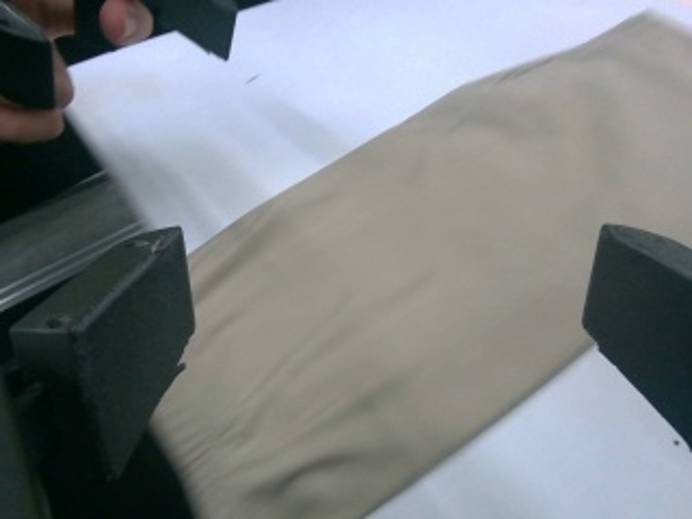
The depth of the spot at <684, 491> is 15.5 cm.
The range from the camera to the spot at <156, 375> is 8.0 cm.
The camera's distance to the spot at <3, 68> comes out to 14.2 cm.
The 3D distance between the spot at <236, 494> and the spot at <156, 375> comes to 11.3 cm.
